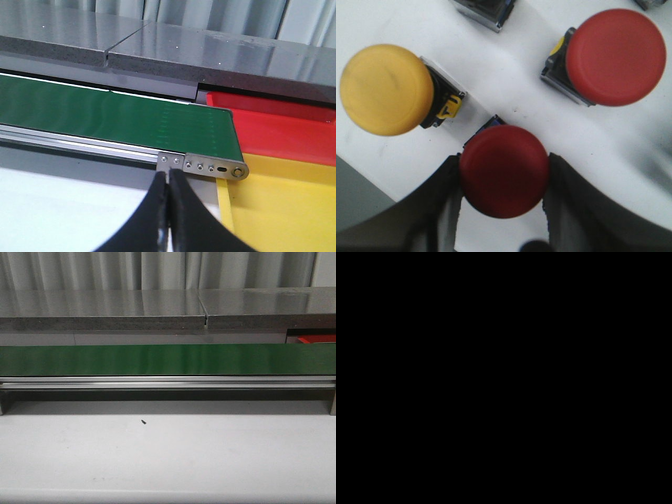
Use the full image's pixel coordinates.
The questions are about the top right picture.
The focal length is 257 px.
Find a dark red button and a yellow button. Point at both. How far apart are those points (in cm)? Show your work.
Dark red button: at (504, 171), depth ≈ 10.7 cm
Yellow button: at (386, 89), depth ≈ 10.6 cm
Offset in the image plane ≈ 5.9 cm
Depth offset = 10.7 − 10.6 = 0.1 cm
Total distance = √(offset in the image plane² + depth offset²) = √(5.9² + 0.1²) = 5.9 cm
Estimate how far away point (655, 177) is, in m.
0.179
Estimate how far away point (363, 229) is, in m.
0.063
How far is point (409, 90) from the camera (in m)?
0.106
